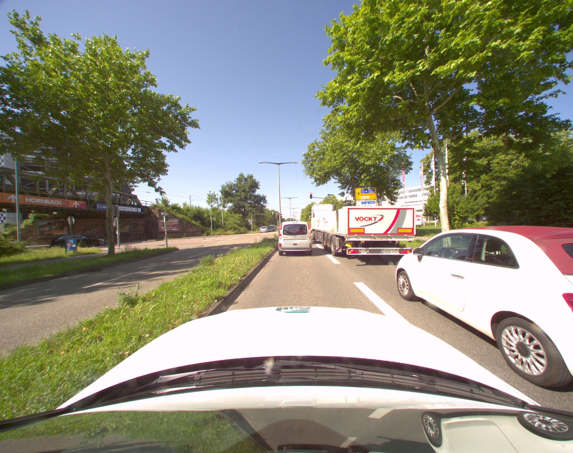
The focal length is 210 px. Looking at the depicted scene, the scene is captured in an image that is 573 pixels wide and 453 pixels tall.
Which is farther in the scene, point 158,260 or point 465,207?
point 465,207

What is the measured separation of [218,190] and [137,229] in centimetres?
3638

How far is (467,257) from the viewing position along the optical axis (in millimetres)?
2868

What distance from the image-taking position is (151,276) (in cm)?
741

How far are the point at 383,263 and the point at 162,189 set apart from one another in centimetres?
1721

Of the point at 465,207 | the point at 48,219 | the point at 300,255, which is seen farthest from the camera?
the point at 48,219

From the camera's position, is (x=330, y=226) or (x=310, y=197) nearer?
(x=330, y=226)

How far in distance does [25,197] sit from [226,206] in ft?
172

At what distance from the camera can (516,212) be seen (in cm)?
1274

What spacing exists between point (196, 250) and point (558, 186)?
2209 cm

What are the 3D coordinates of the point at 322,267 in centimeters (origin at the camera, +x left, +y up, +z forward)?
(-118, -153, 797)

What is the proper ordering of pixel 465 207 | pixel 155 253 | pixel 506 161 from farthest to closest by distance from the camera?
pixel 506 161
pixel 465 207
pixel 155 253

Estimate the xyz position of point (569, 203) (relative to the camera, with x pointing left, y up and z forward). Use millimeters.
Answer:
(-13702, 1056, 10538)

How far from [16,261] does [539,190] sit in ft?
96.3

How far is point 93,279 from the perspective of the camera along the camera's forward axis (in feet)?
25.2

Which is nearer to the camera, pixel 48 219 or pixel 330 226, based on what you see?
pixel 330 226

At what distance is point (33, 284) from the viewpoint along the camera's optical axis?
24.6 feet

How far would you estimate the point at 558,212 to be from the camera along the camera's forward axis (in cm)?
1093

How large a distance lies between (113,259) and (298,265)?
35.3 feet

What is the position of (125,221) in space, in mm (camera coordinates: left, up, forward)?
(31160, 590, 40459)

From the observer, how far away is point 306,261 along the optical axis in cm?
911

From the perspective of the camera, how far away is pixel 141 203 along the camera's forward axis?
4206 cm

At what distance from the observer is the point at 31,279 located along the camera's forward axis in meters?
7.55
